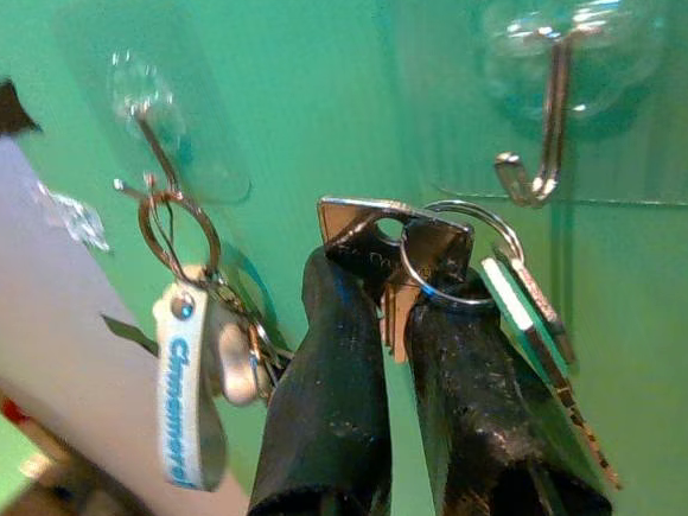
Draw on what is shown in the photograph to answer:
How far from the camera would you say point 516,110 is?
8.4cm

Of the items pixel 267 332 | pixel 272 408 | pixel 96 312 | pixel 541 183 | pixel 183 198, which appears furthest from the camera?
pixel 96 312

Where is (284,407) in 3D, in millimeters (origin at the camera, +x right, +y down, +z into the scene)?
(-8, 20, 65)

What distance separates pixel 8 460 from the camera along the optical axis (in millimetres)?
563

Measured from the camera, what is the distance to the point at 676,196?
0.260 feet

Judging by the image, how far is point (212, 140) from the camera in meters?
0.127

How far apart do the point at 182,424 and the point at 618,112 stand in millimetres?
138

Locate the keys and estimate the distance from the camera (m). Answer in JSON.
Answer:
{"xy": [428, 258], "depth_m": 0.093}

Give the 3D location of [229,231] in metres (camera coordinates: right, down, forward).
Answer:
(-0.035, -0.008, 0.148)

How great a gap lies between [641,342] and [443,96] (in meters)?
0.066

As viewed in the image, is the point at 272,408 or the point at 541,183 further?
the point at 541,183

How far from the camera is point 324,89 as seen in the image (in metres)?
0.100

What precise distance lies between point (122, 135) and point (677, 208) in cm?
14.3

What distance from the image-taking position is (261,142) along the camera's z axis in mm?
118

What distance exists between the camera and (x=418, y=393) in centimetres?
8.2

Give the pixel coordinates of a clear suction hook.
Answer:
(550, 109)

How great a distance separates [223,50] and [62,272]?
20.3 cm

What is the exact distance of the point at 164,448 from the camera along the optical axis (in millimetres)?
148

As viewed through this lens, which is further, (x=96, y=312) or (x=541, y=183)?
(x=96, y=312)
